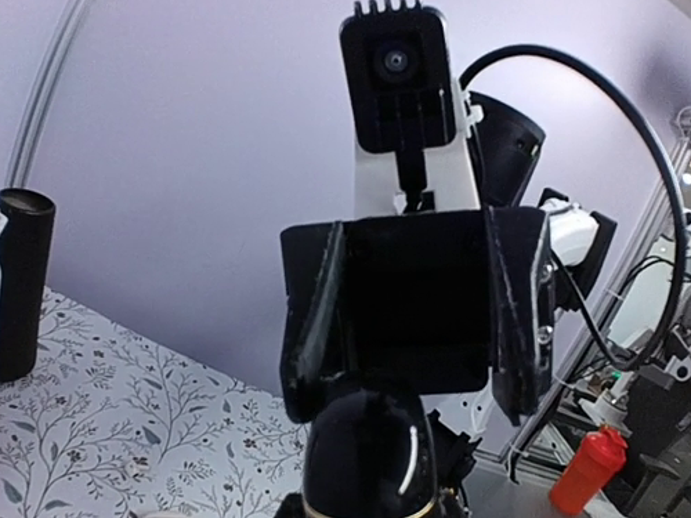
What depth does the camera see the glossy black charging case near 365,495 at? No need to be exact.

Approximately 6 centimeters.

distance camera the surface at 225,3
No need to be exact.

Approximately 64 centimeters.

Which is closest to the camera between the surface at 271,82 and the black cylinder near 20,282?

The black cylinder near 20,282.

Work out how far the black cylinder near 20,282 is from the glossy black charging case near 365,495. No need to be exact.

Approximately 50 centimeters.

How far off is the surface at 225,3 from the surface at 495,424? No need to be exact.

Approximately 85 centimeters.

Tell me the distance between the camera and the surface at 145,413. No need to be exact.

Approximately 53 centimeters.

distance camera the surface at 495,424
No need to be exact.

Approximately 80 centimeters.

